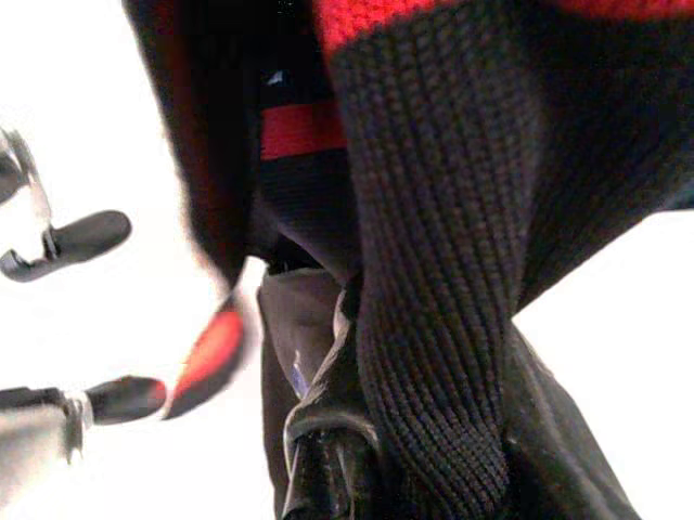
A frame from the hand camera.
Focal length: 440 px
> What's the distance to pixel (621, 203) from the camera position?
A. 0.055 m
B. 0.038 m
A.
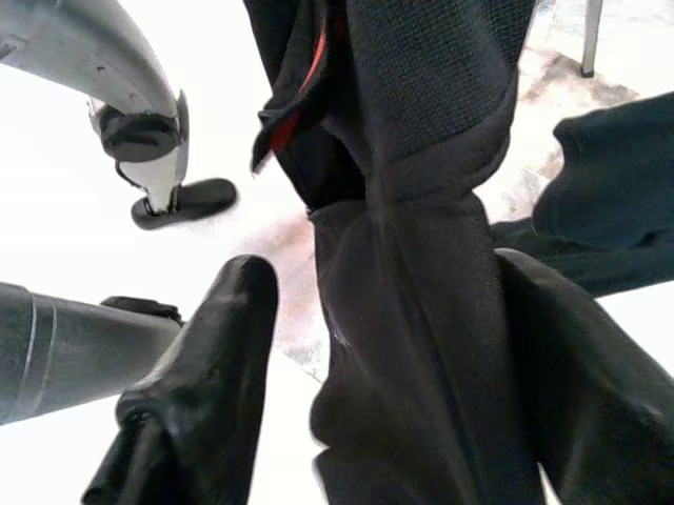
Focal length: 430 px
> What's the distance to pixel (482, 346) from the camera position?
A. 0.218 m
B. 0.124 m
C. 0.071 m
C.
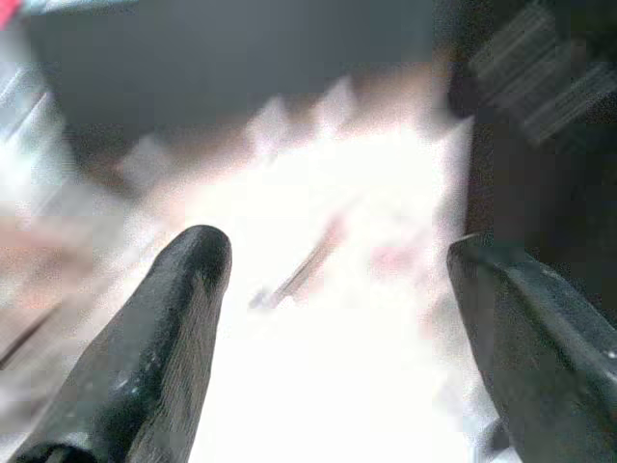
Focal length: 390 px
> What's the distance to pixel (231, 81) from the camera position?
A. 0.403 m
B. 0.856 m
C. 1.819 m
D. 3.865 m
B.
